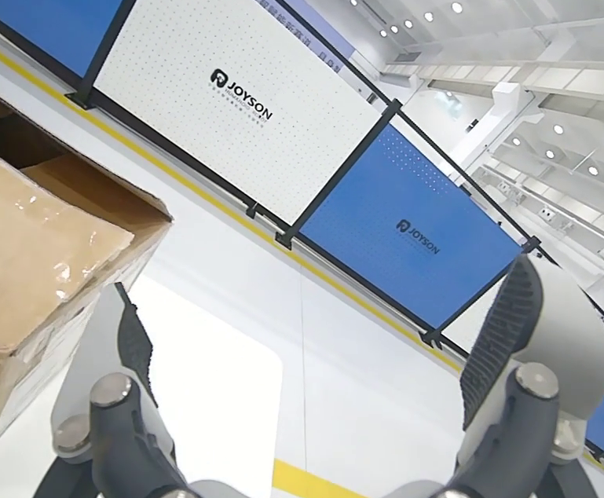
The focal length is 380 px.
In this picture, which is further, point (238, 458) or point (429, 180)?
point (429, 180)

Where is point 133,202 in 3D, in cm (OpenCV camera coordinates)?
(-17.6, -4.2, 40.4)

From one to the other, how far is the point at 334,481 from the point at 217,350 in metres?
1.035

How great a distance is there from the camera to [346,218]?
8.580 feet

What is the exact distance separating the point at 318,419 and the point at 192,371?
1.141 m

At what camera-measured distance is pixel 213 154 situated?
2.451m

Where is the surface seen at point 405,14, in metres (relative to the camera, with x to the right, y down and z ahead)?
(1.886, -4.327, 6.851)

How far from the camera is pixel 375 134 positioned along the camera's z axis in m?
2.365

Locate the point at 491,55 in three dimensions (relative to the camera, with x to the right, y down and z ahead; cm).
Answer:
(348.1, -354.3, 668.9)

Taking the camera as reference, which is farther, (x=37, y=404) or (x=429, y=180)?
(x=429, y=180)

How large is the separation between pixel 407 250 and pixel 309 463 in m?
1.719

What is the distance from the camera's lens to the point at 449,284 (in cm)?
280.8

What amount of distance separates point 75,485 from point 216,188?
2520 mm

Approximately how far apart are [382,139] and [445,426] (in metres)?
1.734

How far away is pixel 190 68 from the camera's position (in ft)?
7.290

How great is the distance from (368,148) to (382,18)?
5785 millimetres

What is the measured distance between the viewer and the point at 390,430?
1733 millimetres

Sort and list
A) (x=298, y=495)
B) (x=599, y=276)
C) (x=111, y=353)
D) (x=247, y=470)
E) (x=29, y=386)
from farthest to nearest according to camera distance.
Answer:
1. (x=599, y=276)
2. (x=298, y=495)
3. (x=247, y=470)
4. (x=29, y=386)
5. (x=111, y=353)

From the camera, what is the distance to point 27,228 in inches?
11.22

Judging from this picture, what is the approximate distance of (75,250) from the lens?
0.983 feet

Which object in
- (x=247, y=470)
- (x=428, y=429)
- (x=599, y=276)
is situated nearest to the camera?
(x=247, y=470)

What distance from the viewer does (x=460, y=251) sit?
8.790 ft

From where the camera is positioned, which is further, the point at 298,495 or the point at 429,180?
the point at 429,180
